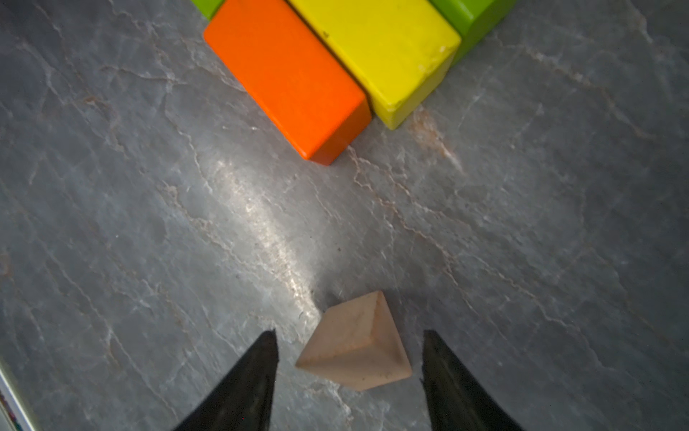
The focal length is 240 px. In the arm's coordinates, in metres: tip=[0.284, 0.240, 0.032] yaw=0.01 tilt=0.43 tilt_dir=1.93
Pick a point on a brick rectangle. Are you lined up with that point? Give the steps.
Brick rectangle: at (328, 63)
Where the gripper would land: (354, 318)
Offset right in the image ~ -0.006 m
Offset up in the image ~ 0.096 m
Image right, in the arm's axes = (cos(yaw), sin(yaw)) = (cos(0.01), sin(0.01)) = (1.000, 0.010)
Image up, in the arm's axes = (-sin(yaw), cos(yaw)) = (-0.010, 1.000)
Move = offset right * image right + offset up * image up = -0.006 * (1.000, 0.010) + 0.096 * (-0.010, 1.000) = (-0.007, 0.096) m
New position = tip + move = (0.284, 0.240) + (-0.007, 0.096) = (0.277, 0.336) m
Length of the move = sqrt((-0.007)**2 + 0.096**2) = 0.096 m
Lined up (within 0.02 m)? 0.096 >= 0.02, so no
